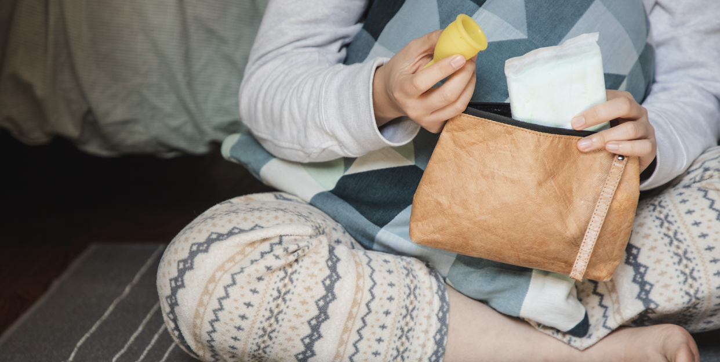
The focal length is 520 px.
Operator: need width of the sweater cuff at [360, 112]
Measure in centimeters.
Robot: 9.8 centimeters
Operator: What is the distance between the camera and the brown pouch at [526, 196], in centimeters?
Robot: 48.8 centimeters
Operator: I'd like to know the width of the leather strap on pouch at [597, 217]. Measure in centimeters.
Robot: 1.0 centimeters
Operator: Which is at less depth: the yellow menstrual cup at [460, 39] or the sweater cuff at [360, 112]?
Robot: the yellow menstrual cup
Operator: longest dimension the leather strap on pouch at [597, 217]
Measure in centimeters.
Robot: 12.2 centimeters
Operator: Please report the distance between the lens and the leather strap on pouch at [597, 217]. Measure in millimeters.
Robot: 482 millimeters
